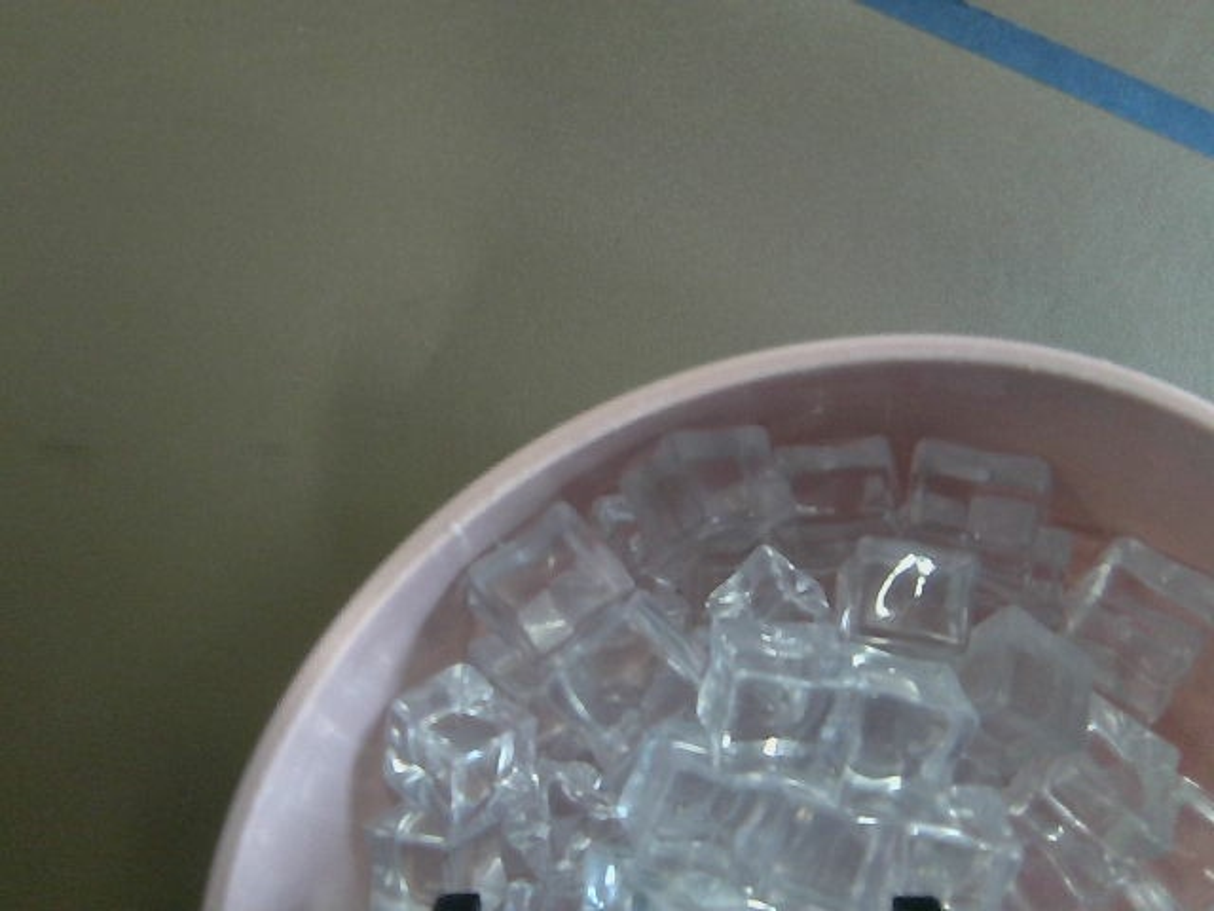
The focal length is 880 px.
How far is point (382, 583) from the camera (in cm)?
11.7
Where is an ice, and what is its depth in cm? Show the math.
Position in the image: (1140, 608)
Opposite edges: (1097, 684), (1174, 562)
Span in the image = sqrt((1174 - 1097)^2 + (684 - 562)^2) = 144 px
True span ≈ 2.8 cm
Depth = focal length * true span / span in the image = 880 * 2.8 / 144 = 17.1 cm
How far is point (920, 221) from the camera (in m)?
0.216
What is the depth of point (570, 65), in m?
0.207
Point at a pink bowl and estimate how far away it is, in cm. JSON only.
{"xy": [1127, 441], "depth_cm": 13.7}
